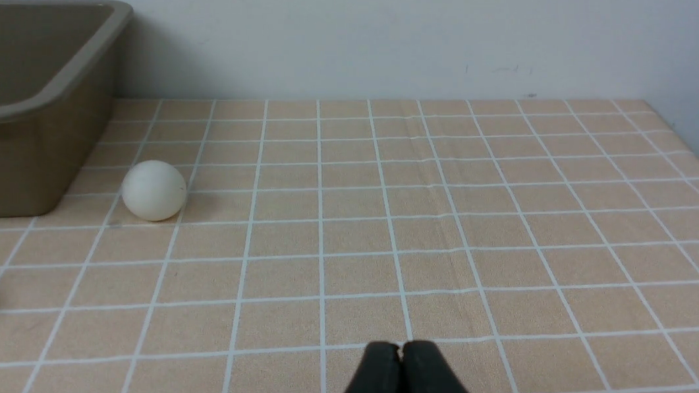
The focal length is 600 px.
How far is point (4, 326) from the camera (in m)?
0.333
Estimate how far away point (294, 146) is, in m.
0.499
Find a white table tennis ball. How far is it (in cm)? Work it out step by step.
Location: (153, 182)
Edge pixels: (154, 160), (154, 221)
Span in pixels = 221 - 160 = 61 px
Physical span: about 4.0 cm
Distance = focal length * physical span / span in pixels = 600 * 4.0 / 61 = 39.3 cm
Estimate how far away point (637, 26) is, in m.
0.534
